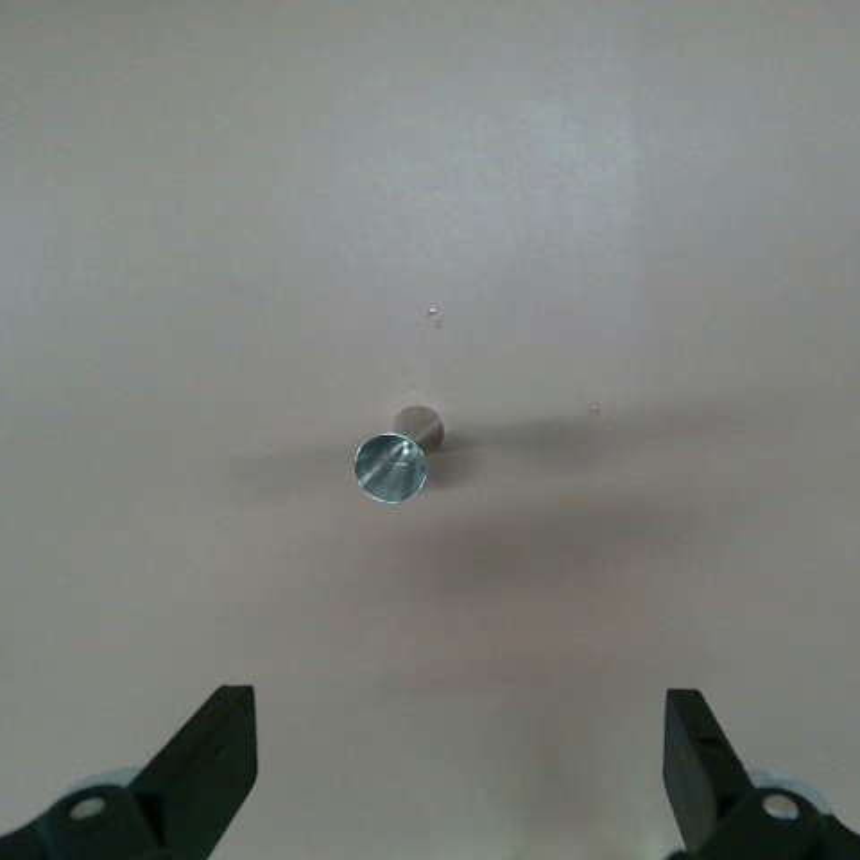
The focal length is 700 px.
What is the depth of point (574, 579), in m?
0.59
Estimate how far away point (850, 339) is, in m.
0.54
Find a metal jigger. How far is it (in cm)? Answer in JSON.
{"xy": [391, 461], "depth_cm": 45.8}
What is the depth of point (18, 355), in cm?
56.8
